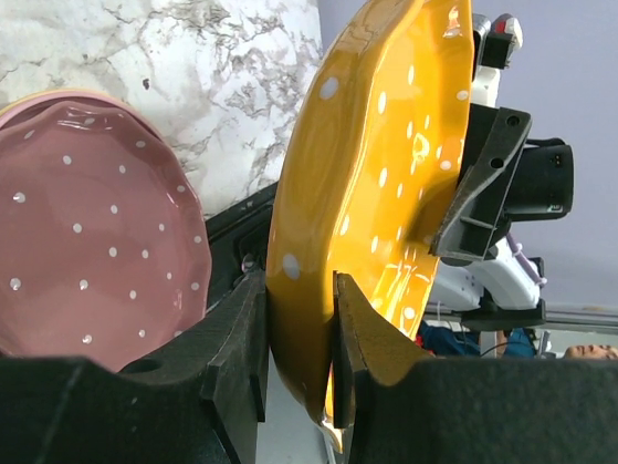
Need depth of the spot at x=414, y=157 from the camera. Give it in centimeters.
about 22.4 centimeters
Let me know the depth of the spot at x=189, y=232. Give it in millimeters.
about 379 millimeters
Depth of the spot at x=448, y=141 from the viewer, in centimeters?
about 25.2 centimeters
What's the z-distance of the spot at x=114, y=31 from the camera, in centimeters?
about 34.3 centimeters
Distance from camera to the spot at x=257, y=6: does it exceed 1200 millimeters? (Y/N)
N
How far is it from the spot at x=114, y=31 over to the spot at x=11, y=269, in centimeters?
about 20.7 centimeters
